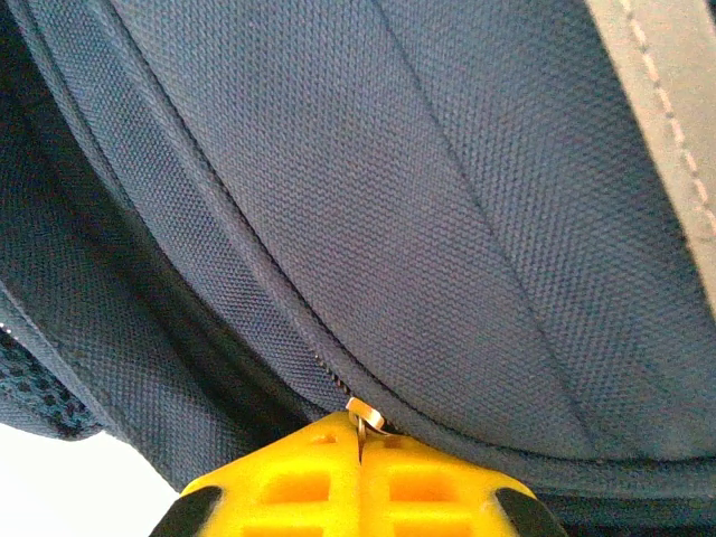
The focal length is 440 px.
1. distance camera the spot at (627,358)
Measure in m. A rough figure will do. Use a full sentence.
The distance between the lens and the spot at (627,358) is 0.06m.
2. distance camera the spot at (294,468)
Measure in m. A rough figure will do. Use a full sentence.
The distance between the lens and the spot at (294,468) is 0.07m.
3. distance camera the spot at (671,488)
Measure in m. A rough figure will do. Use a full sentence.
The distance between the lens and the spot at (671,488) is 0.07m.
